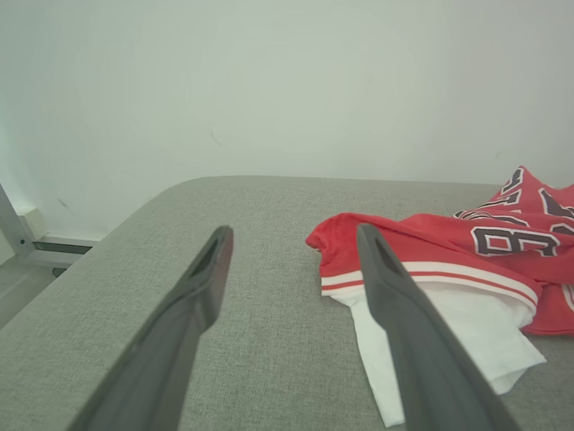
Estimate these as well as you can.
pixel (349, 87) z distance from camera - 583mm
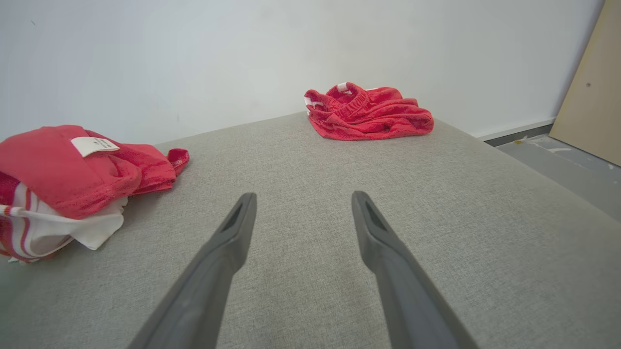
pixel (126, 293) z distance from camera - 181mm
